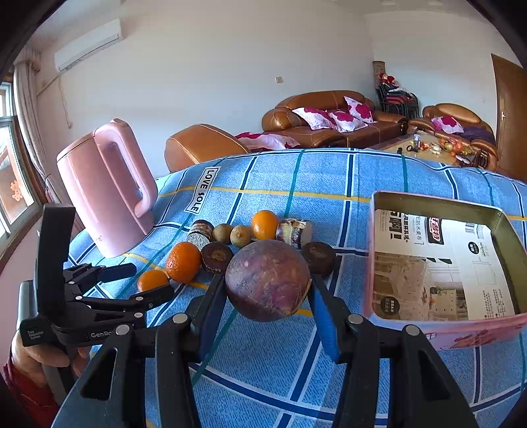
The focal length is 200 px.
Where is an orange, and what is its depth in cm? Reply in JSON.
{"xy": [183, 262], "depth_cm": 19.9}
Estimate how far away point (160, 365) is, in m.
0.05
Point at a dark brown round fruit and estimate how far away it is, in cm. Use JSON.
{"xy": [267, 278], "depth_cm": 9.9}
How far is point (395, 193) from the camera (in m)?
0.19
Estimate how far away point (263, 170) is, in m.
0.31
